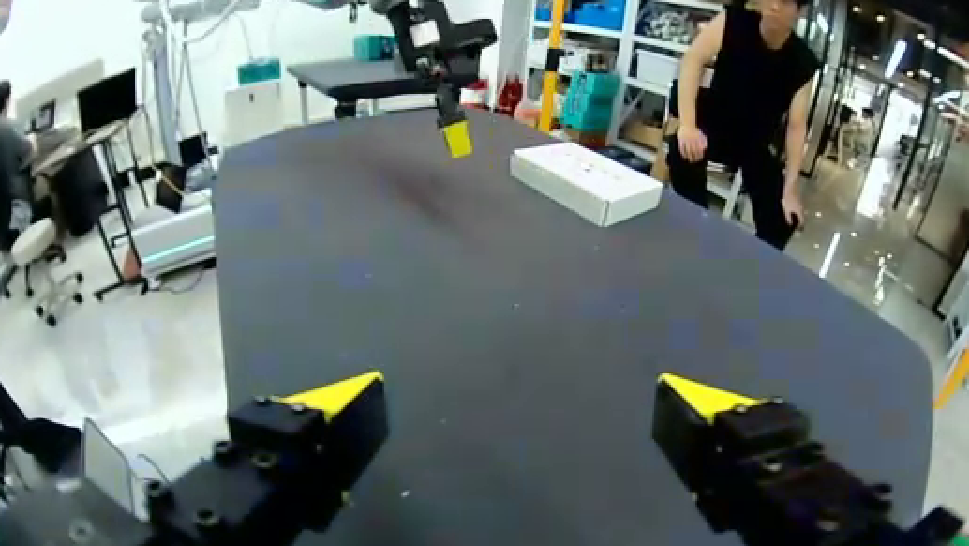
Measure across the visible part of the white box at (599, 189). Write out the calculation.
True size: about 22.8 cm
Opposite edges: (515, 151), (647, 211)
Size in pixels = sqrt((647 - 515)^2 + (211 - 151)^2) = 145 px
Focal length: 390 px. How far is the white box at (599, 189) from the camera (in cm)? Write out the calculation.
Distance = focal length * true size / size in pixels = 390 * 22.8 / 145 = 61.3 cm
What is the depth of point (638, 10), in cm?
260.5
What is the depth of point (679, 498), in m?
0.203
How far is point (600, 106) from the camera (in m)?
2.869
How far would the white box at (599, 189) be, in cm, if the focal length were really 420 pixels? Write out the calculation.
Distance = focal length * true size / size in pixels = 420 * 22.8 / 145 = 66.0 cm
